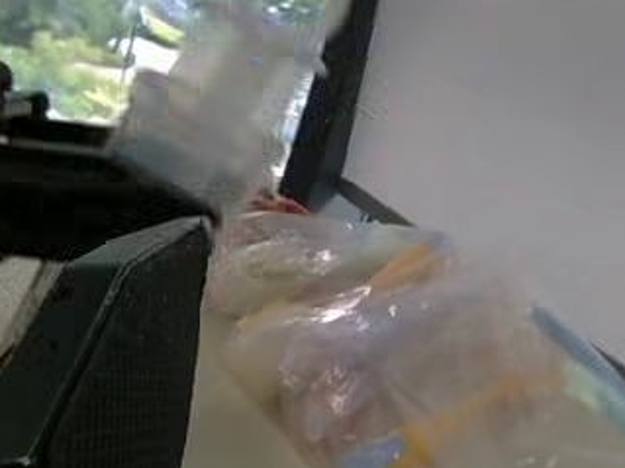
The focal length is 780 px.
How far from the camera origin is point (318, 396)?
467 mm

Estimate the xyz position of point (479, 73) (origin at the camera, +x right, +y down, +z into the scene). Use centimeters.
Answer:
(17.5, -16.9, 80.1)

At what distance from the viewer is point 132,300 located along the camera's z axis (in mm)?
78

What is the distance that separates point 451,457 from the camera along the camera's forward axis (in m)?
0.450

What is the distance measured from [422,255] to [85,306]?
0.530 m

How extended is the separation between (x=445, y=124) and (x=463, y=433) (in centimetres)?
44.2

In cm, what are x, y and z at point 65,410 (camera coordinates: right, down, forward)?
(-2.0, 1.4, 6.5)

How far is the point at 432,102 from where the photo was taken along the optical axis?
841mm

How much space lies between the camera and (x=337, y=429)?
455 millimetres

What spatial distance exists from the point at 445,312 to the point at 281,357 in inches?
5.05

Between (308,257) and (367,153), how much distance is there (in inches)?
13.98

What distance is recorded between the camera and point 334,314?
519mm

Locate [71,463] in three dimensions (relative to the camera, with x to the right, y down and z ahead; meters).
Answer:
(-0.020, 0.019, 0.066)

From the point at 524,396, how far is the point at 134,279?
1.512ft

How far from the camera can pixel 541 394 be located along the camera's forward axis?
0.502 meters

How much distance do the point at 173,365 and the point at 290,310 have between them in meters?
0.442

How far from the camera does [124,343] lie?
0.075 metres

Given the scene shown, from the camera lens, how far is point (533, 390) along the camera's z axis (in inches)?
20.03
